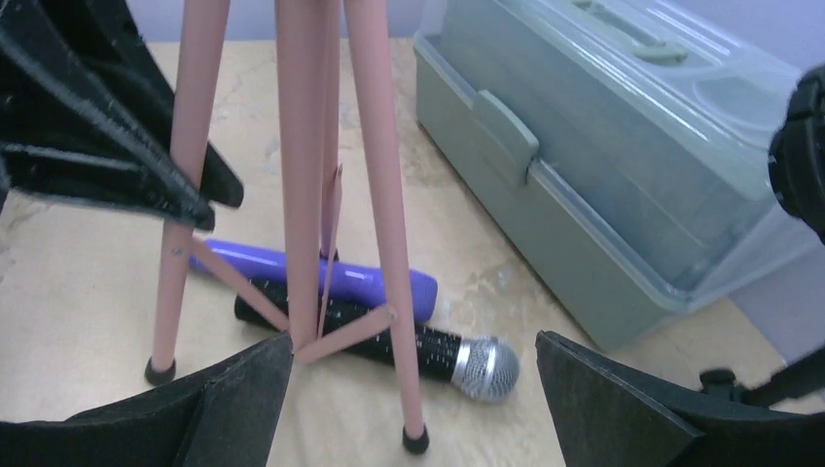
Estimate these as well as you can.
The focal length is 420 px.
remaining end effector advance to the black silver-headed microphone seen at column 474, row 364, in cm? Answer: 9.3
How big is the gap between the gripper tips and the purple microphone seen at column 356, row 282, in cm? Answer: 22.2
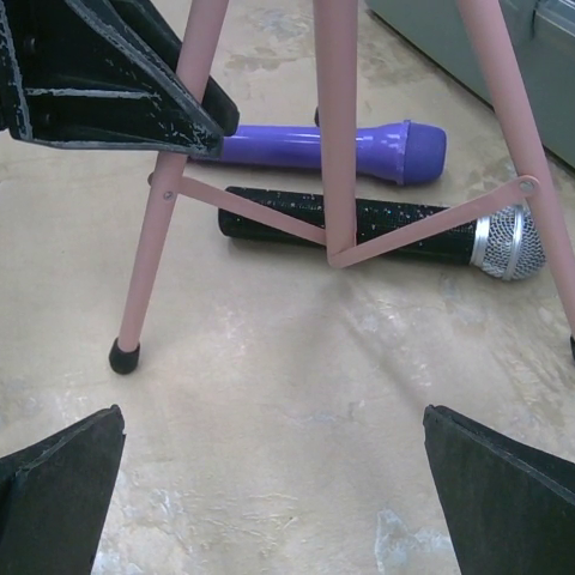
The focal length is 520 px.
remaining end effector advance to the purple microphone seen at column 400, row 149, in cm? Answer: 28.7
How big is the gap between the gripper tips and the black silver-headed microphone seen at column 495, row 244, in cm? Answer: 25.1
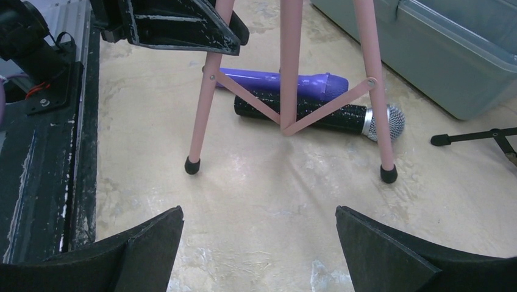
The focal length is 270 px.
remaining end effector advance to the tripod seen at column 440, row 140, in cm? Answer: 17.8
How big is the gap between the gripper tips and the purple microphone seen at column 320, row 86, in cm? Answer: 24.8
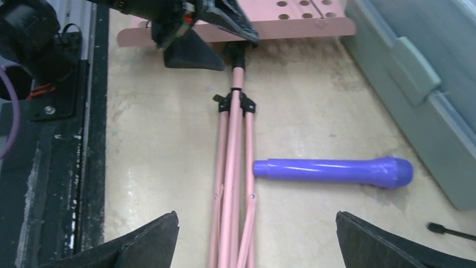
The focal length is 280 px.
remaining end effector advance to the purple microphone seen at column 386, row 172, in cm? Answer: 19.2
